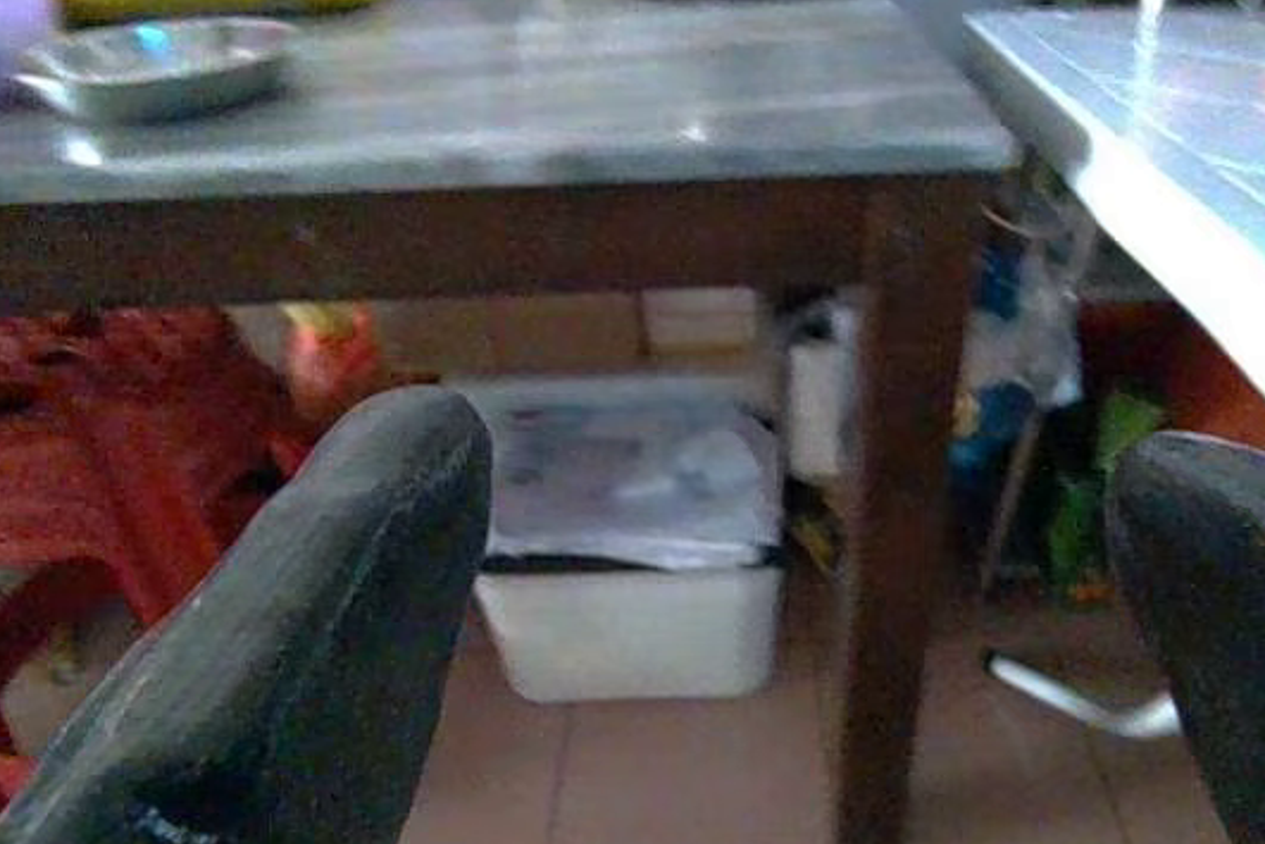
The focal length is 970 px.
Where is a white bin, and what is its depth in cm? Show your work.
Position in the image: (577, 633)
Endpoints: (495, 638), (776, 633)
Apparent size = sqrt((776 - 495)**2 + (638 - 633)**2) = 281 px
Real size ~ 28.5 cm
Depth = focal length * real size / apparent size = 970 * 28.5 / 281 = 98.4 cm
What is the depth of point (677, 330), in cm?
109.9
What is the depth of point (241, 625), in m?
0.06
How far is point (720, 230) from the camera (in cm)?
51.8
